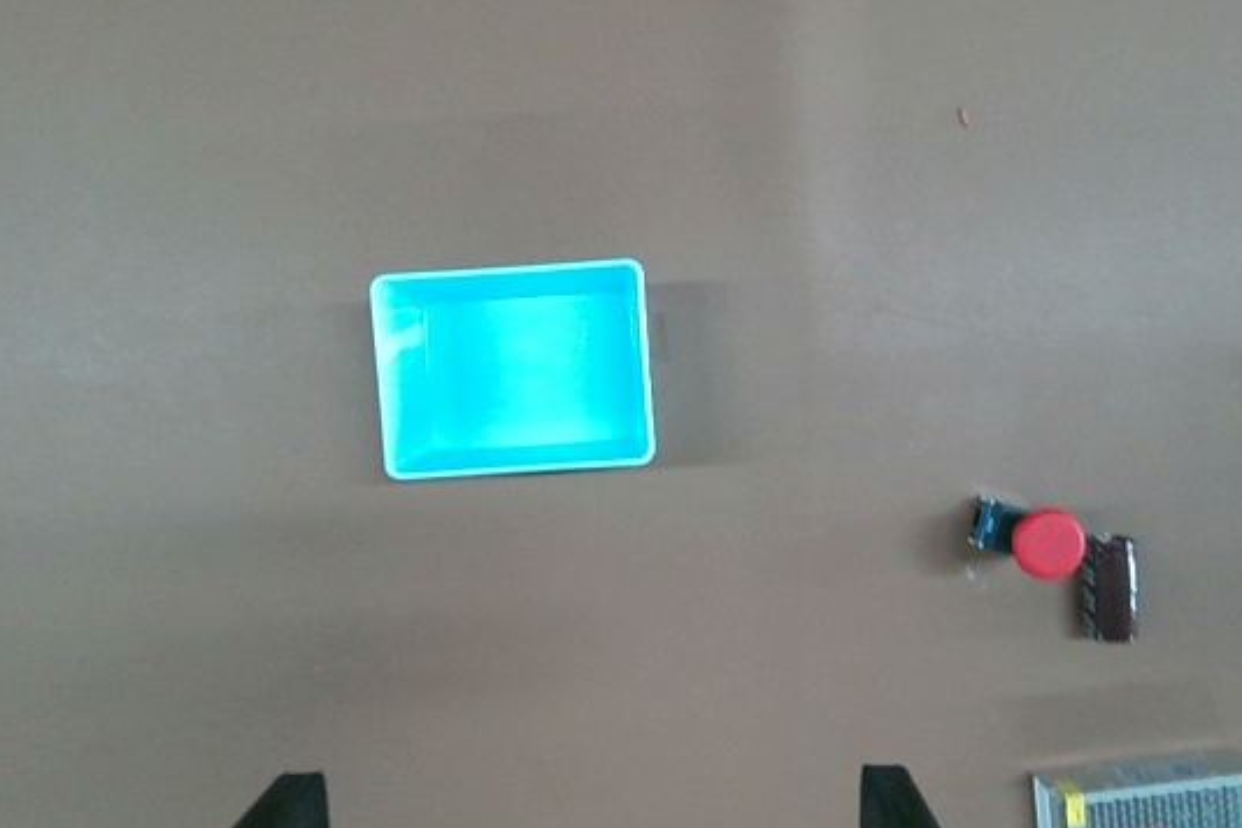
I'm about to grab the red button at (1050, 543). How wide is it?
(a) 20 millimetres
(b) 37 millimetres
b

how far away is the red button at (1050, 543) from the camera in this shot
(a) 473 millimetres
(b) 329 millimetres
(c) 679 millimetres
(d) 230 millimetres
a

